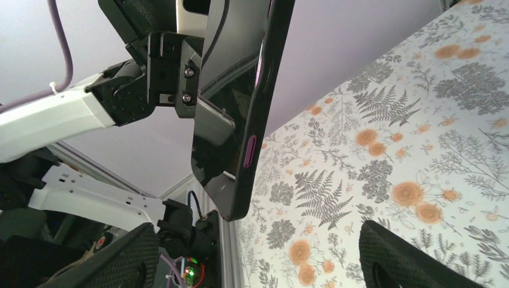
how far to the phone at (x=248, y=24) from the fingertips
About 0.098 m

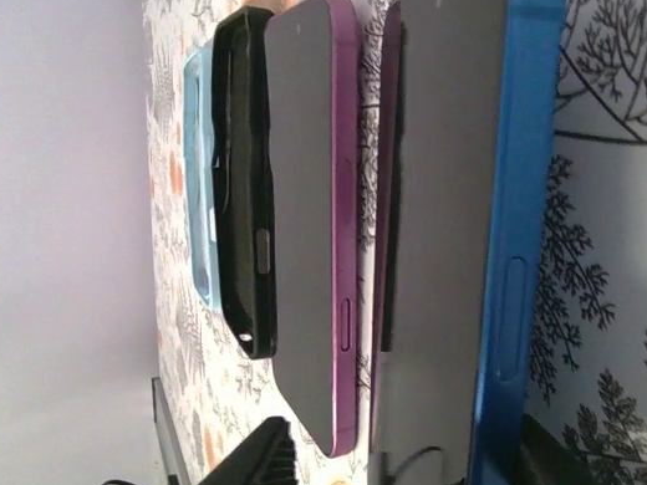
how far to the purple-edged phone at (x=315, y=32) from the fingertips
About 0.116 m

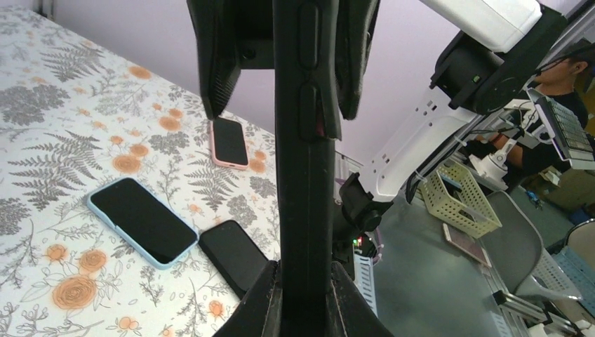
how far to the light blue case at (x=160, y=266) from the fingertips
About 0.370 m

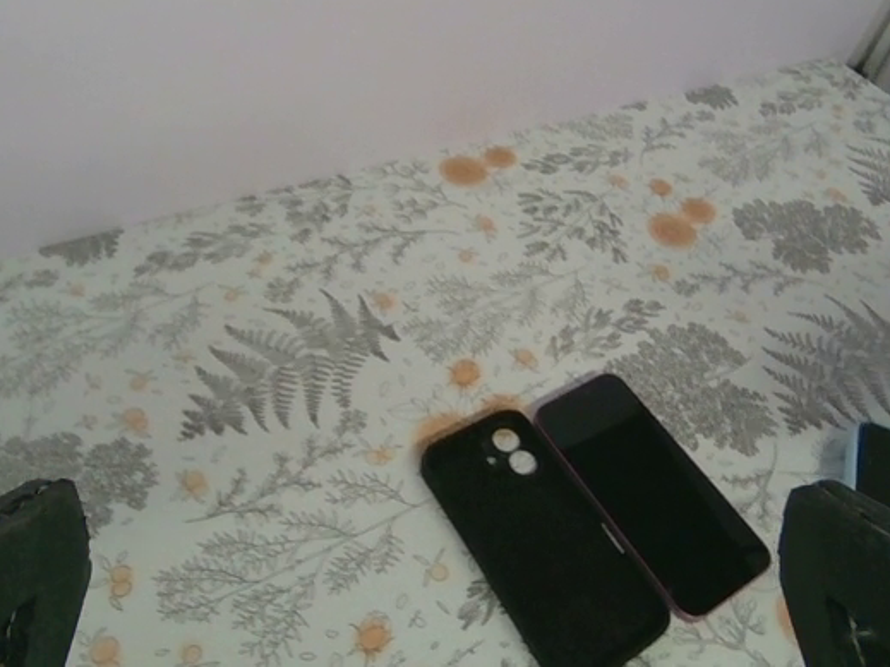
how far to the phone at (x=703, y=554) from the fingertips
About 0.379 m

